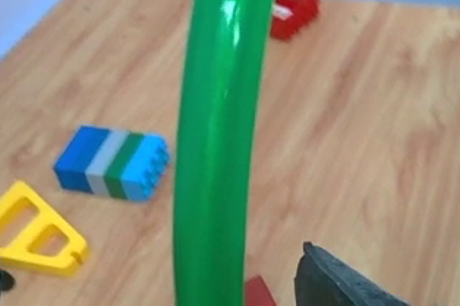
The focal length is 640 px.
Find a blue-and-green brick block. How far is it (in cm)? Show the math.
Pixel: (110, 163)
Edges: (107, 196), (116, 129)
Size in pixels = √((116 − 107)² + (196 − 129)²) = 68 px
Actual size ≈ 7.1 cm
Depth = focal length × actual size ÷ size in pixels = 640 × 7.1 ÷ 68 = 66.8 cm
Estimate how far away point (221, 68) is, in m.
0.091
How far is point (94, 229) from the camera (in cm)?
60.4
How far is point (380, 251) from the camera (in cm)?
52.1
